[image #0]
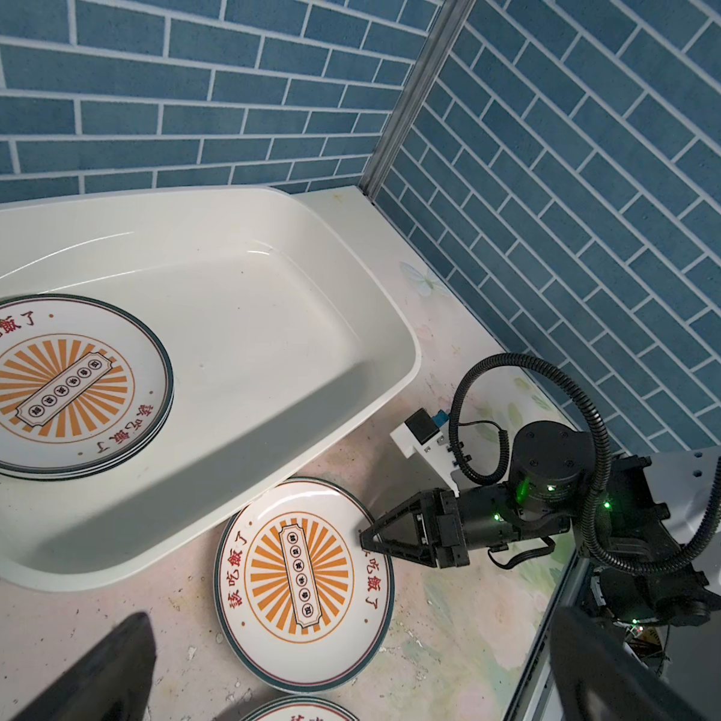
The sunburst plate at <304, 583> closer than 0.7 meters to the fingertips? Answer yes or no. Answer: Yes
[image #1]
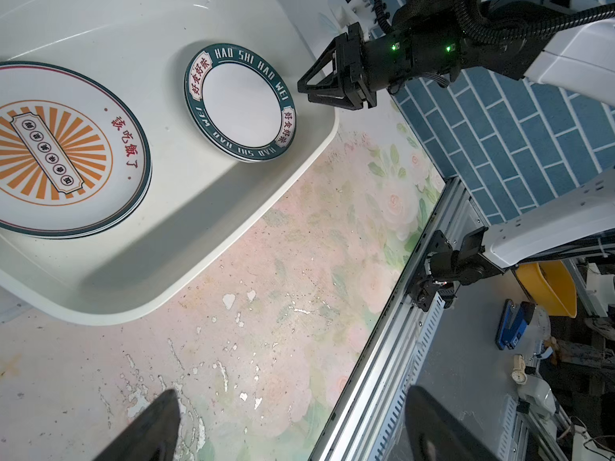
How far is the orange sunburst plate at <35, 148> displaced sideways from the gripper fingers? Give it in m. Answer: Left: 0.266 meters
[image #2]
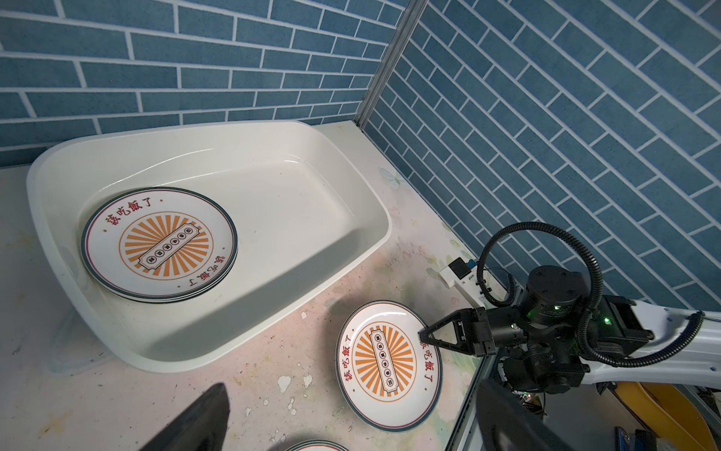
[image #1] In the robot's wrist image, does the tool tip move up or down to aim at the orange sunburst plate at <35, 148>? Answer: Up
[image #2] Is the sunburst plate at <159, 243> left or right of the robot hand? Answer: Left
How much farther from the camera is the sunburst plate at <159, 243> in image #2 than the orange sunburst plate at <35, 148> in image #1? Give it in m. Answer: 0.075 meters
